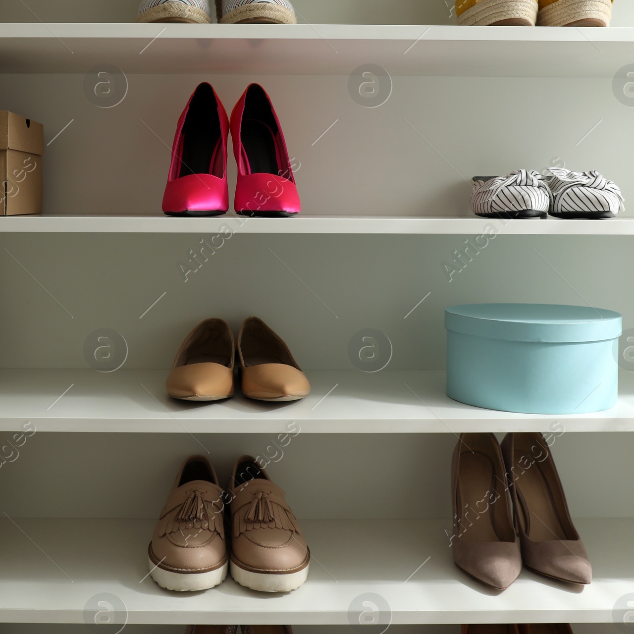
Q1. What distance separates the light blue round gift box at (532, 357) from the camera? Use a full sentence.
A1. The distance between the lens and the light blue round gift box at (532, 357) is 37.2 in.

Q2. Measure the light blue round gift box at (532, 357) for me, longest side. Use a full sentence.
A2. From one end to the other, the light blue round gift box at (532, 357) is roughly 7.5 in.

